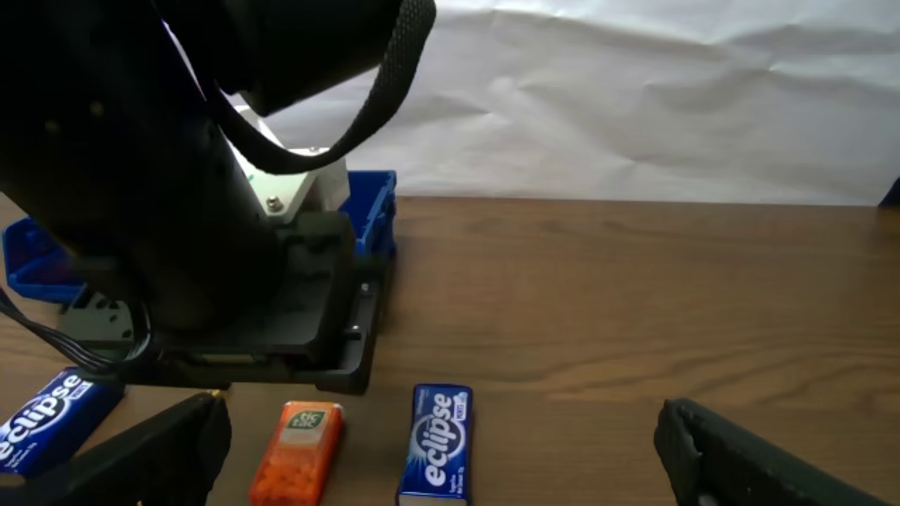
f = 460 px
Is the target, the orange box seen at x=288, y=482, left or right of where the fingers are? -> left
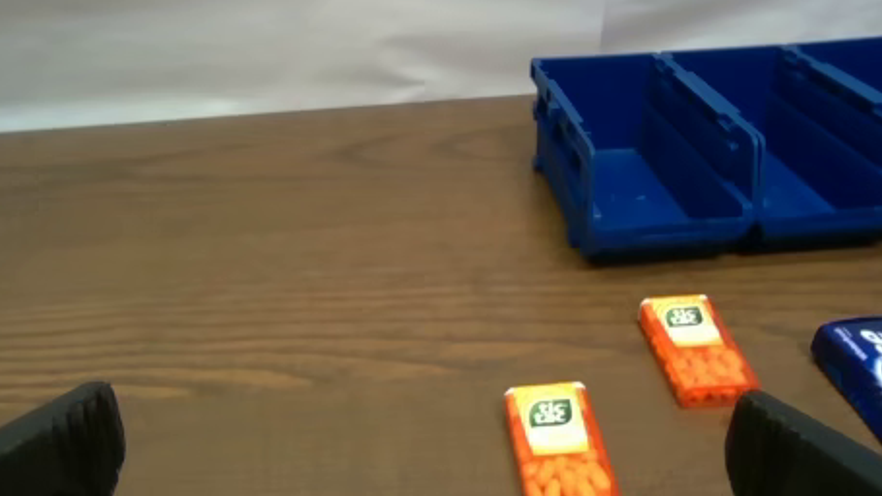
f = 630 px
Is the target, the blue three-compartment tray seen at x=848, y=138, left or right of where the fingers are? -> right
